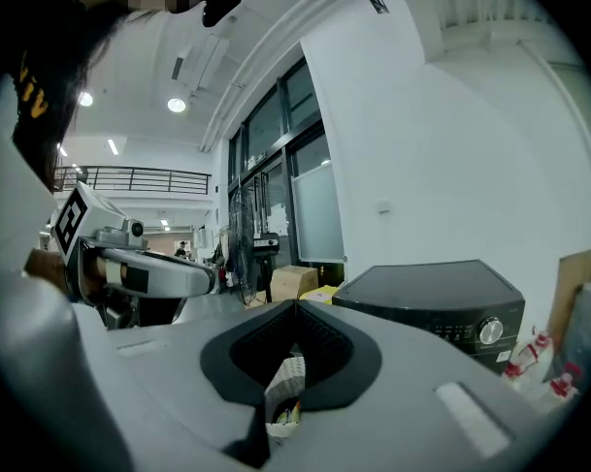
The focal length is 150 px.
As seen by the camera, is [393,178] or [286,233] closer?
[393,178]

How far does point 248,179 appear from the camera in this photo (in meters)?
2.944

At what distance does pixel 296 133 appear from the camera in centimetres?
178.4

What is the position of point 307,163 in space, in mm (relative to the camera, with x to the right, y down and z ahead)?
(163, -1028, 1919)

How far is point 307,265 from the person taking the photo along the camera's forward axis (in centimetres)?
205.5

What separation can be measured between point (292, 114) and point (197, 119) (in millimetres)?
3375

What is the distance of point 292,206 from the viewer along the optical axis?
2.035 m

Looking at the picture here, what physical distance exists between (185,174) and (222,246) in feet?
9.152

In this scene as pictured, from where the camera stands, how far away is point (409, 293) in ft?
1.229

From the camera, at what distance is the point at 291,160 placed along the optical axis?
206.3 centimetres

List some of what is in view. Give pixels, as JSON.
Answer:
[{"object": "basket", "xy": [285, 378]}]

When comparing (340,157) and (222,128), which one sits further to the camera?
(222,128)

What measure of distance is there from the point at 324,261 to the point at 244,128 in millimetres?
3775

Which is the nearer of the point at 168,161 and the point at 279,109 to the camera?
the point at 279,109

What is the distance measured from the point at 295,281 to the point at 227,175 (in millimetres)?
3642

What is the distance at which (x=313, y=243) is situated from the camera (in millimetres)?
1869

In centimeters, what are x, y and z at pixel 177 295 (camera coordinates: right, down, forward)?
(-9.4, 4.8, 9.5)

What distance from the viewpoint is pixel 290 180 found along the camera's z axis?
2034 millimetres
